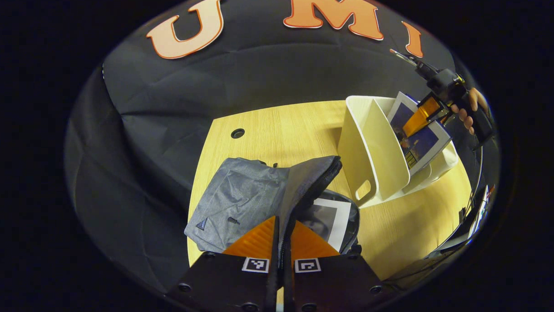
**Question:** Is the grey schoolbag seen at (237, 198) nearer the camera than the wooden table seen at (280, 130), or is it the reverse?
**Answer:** grey schoolbag

